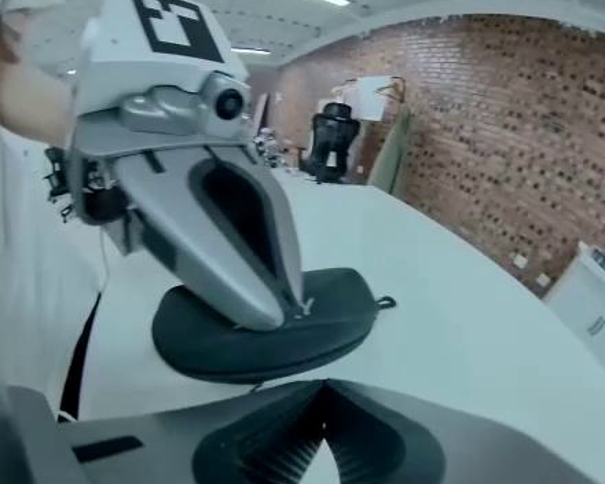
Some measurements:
Prompt: Tell me how far into the scene the spot at (457, 146) sits, measured from the camera.
Response: 1.6 metres

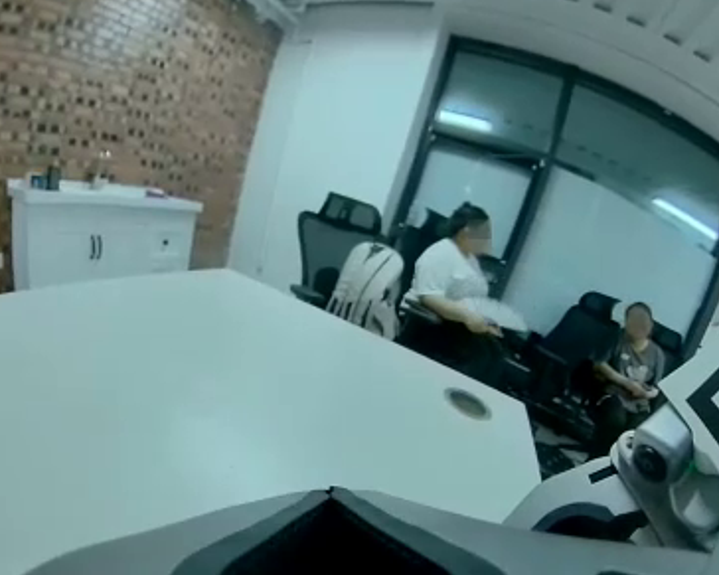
Prompt: Tell me how far into the scene the spot at (303, 273) sits, measured from the camera.
Response: 1.4 metres

